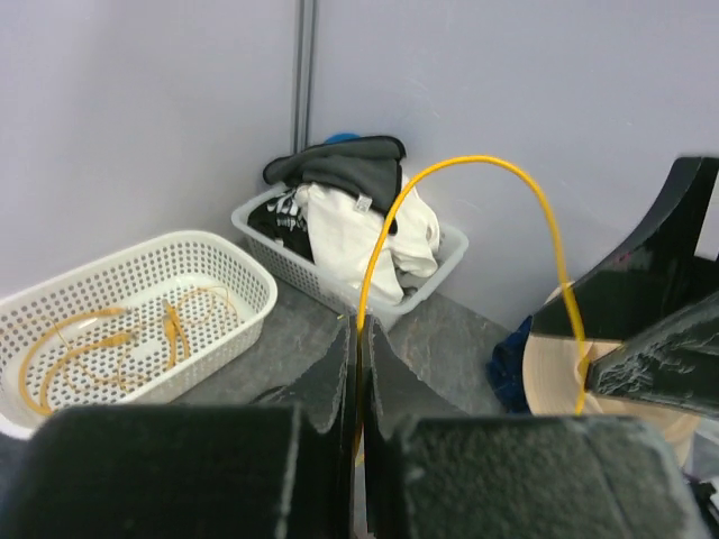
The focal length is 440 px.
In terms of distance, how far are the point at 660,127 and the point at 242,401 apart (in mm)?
646

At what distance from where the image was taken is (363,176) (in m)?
0.710

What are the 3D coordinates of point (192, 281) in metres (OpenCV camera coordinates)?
(-0.287, 0.016, 0.728)

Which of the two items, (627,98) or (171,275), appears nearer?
(627,98)

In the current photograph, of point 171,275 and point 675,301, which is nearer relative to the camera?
point 675,301

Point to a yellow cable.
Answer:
(472,161)

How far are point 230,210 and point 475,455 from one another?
2.764 feet

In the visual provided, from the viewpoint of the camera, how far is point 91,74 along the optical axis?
1.692 ft

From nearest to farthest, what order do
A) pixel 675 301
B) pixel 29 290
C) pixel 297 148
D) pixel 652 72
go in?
1. pixel 675 301
2. pixel 652 72
3. pixel 29 290
4. pixel 297 148

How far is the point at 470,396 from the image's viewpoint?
2.121 feet

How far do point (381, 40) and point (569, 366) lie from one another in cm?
56.3

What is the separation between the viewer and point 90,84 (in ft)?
1.706

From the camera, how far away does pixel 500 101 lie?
643mm

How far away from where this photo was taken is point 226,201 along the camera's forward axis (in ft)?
2.632

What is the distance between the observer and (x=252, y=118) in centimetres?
75.6

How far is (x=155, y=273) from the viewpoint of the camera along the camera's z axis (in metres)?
0.697

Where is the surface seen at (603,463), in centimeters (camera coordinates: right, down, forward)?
(1.7, 1.3, 3.1)

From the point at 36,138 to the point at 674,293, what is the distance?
0.628 metres
